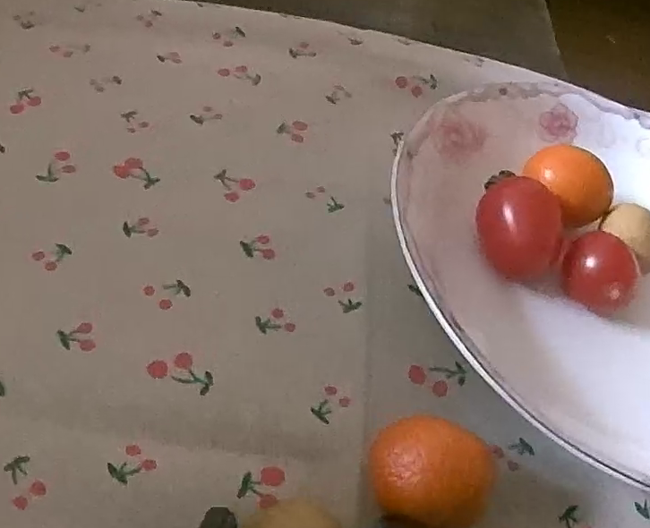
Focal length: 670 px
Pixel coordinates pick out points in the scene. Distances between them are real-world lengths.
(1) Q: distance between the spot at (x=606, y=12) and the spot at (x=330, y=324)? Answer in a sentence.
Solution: The actual distance between the spot at (x=606, y=12) and the spot at (x=330, y=324) is close to 1119 millimetres.
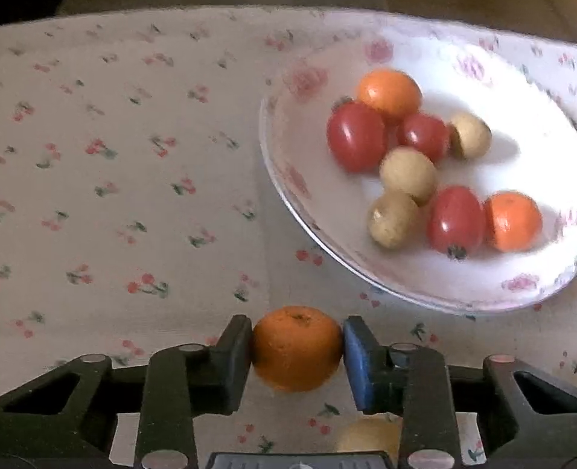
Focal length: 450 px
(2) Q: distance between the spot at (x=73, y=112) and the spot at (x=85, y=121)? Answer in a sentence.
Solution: The actual distance between the spot at (x=73, y=112) and the spot at (x=85, y=121) is close to 12 millimetres.
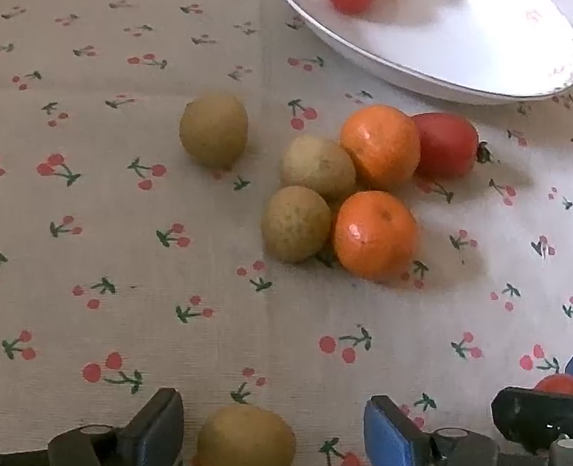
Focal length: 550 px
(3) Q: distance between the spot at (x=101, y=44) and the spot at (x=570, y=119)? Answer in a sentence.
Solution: The actual distance between the spot at (x=101, y=44) and the spot at (x=570, y=119) is close to 267 millimetres.
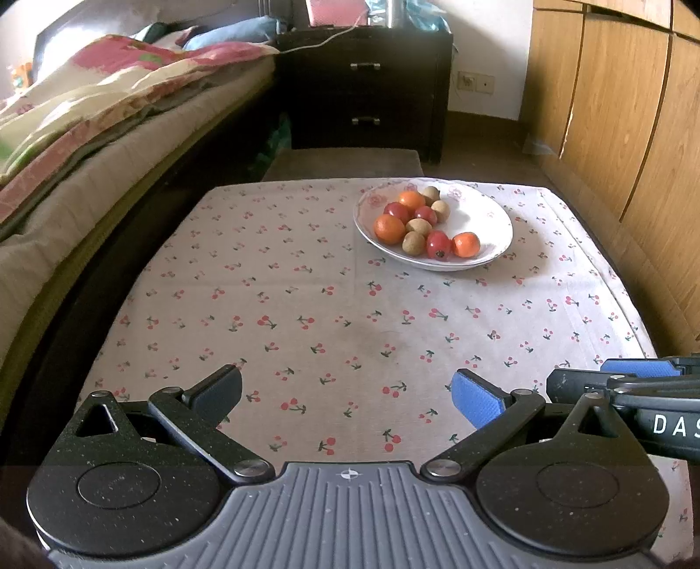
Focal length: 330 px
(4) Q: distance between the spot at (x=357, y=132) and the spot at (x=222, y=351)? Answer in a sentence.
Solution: The actual distance between the spot at (x=357, y=132) and the spot at (x=222, y=351) is close to 993 millimetres.
